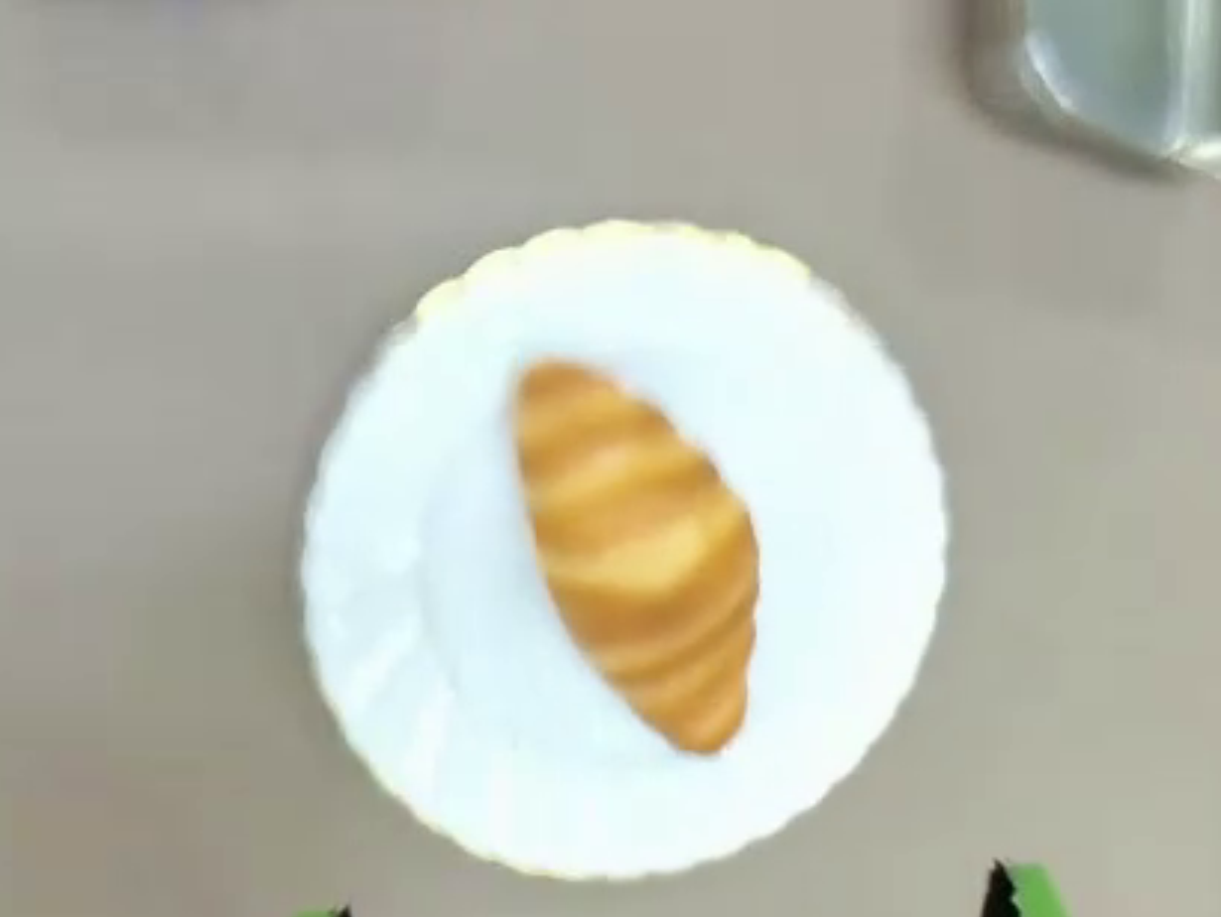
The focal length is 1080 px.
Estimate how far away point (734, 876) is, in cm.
41.4
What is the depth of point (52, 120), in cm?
29.2
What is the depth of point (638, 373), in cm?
34.4
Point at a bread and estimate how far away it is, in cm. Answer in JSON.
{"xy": [638, 549], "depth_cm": 31.9}
